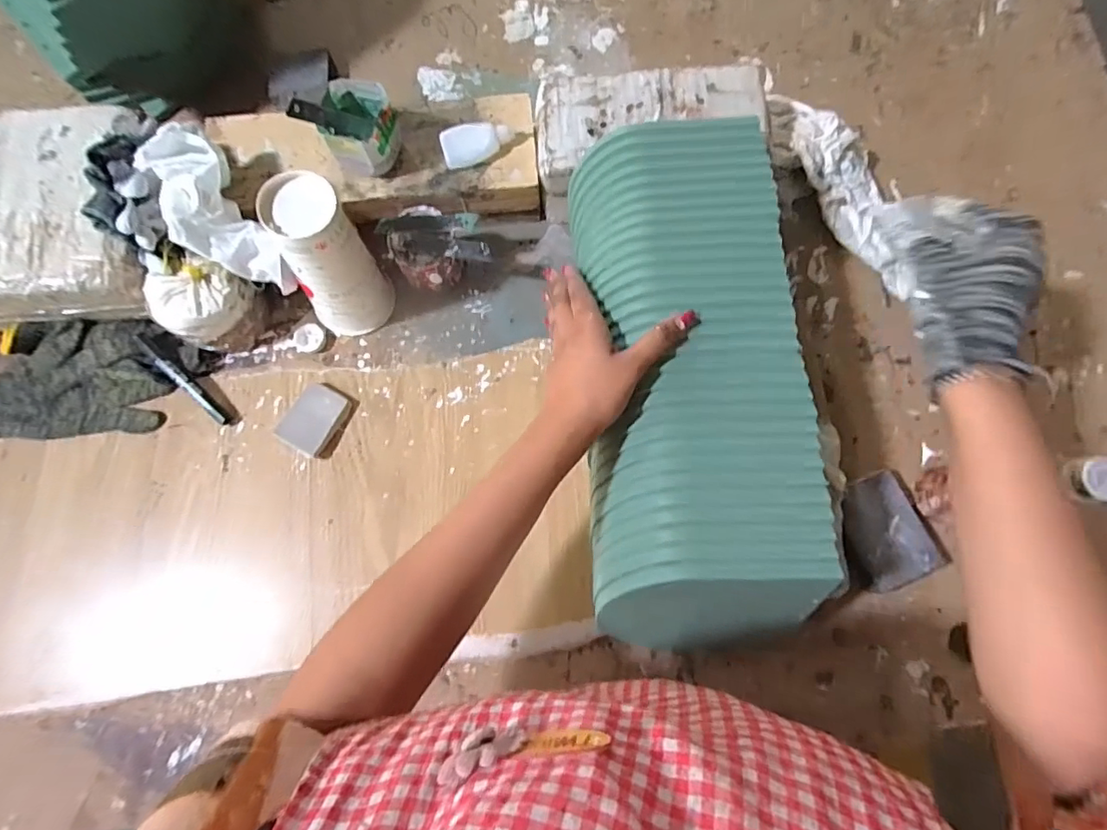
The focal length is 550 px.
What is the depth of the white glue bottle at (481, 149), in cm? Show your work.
Edge pixels: (442, 152), (514, 134)
Physical size ~ 7.3 cm
Size in the image = sqrt((514 - 442)**2 + (152 - 134)**2) = 74 px
Distance from the camera = focal length * physical size / size in the image = 550 * 7.3 / 74 = 54.3 cm
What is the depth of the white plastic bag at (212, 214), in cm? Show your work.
Edge pixels: (177, 122), (283, 295)
Physical size ~ 17.6 cm
Size in the image = sqrt((283 - 177)**2 + (295 - 122)**2) = 203 px
Distance from the camera = focal length * physical size / size in the image = 550 * 17.6 / 203 = 47.7 cm
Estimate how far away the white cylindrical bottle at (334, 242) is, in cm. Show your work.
Edge pixels: (277, 173), (373, 332)
Physical size ~ 17.4 cm
Size in the image = sqrt((373 - 277)**2 + (332 - 173)**2) = 186 px
Distance from the camera = focal length * physical size / size in the image = 550 * 17.4 / 186 = 51.5 cm
